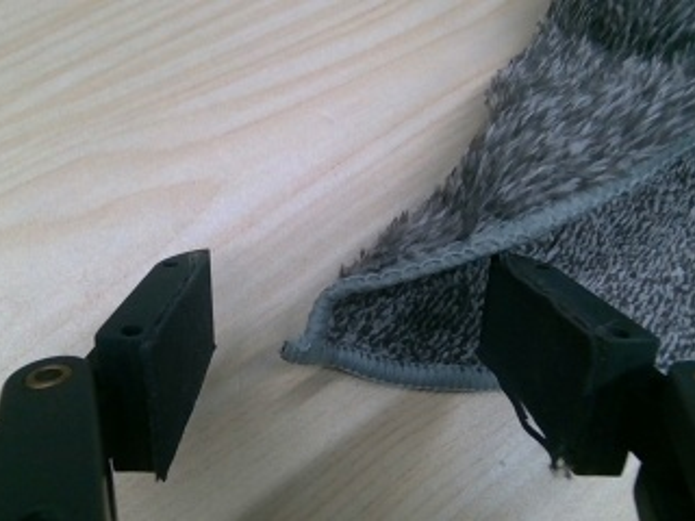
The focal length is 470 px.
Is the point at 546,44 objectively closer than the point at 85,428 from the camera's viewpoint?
No

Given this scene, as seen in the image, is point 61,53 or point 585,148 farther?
point 61,53

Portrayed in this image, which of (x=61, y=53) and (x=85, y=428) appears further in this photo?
(x=61, y=53)

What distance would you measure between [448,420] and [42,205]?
119 millimetres

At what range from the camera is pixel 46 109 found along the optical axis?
13.3 centimetres

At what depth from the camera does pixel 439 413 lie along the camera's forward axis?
0.11 m

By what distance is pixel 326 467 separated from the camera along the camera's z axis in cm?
10.5

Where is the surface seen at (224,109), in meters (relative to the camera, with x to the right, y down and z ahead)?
(-0.037, -0.046, 0.141)

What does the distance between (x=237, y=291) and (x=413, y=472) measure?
5.9cm

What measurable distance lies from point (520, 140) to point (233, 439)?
0.10m

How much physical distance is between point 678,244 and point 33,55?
19.2cm

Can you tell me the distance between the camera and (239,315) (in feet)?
0.38

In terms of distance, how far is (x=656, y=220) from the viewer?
0.13m

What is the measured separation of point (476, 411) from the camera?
112 millimetres

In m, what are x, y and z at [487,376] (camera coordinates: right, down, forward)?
(0.029, 0.024, 0.100)

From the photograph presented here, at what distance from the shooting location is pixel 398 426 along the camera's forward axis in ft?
0.36

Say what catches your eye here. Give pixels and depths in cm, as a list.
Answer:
- towel (654, 237): 12.4 cm

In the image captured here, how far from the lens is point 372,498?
10.4 centimetres
